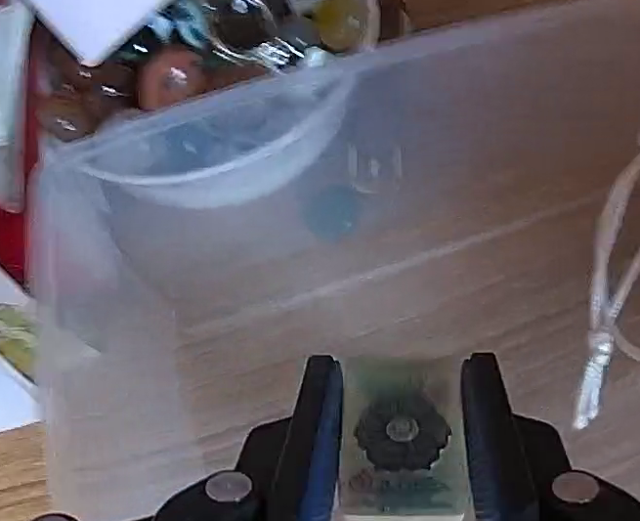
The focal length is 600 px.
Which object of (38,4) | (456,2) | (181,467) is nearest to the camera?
(38,4)

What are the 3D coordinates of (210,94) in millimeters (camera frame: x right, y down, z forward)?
(-29, -42, 150)

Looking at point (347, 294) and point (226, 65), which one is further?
point (347, 294)

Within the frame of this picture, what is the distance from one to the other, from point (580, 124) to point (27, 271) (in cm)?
18.3

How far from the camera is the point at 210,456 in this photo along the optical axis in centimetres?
17.0

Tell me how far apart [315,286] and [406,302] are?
0.097ft

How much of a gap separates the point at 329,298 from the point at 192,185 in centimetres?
5.6

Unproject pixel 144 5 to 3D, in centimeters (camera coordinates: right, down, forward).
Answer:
(-5.1, -6.9, 15.2)

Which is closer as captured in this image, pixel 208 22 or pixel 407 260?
pixel 208 22

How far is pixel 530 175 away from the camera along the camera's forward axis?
198 millimetres

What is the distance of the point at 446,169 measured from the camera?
0.629 feet

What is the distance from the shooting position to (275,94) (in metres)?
0.154

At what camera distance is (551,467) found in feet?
0.255

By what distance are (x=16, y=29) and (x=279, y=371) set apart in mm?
127

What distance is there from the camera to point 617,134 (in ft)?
0.625

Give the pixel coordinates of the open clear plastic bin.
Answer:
(231, 137)

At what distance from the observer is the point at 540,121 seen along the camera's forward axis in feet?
0.593

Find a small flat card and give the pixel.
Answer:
(403, 439)

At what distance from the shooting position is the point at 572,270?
0.594ft
